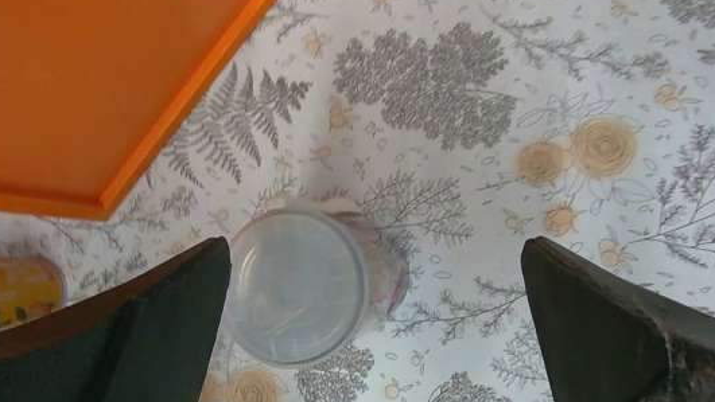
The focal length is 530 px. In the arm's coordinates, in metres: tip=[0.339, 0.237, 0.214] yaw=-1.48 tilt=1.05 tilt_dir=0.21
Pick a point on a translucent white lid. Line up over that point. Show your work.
Translucent white lid: pixel (298, 291)
Going straight down, the gripper lands at: (441, 261)
Gap right in the picture ≈ -0.047 m
Gap up in the picture ≈ -0.015 m
Picture right, in the arm's axes = (cos(yaw), sin(yaw)) = (cos(-1.48), sin(-1.48)) = (0.091, -0.996)
Picture up, in the arm's axes = (-sin(yaw), cos(yaw)) = (0.996, 0.091)
Move = gap right · picture right + gap up · picture up = -0.047 · (0.091, -0.996) + (-0.015) · (0.996, 0.091) = (-0.019, 0.045) m
Goal = tip + move = (0.339, 0.237) + (-0.019, 0.045) = (0.320, 0.282) m
Length of the move = √((-0.019)² + 0.045²) = 0.049 m
Lined up before the move (within 0.02 m)? 0.049 ≥ 0.02, so no
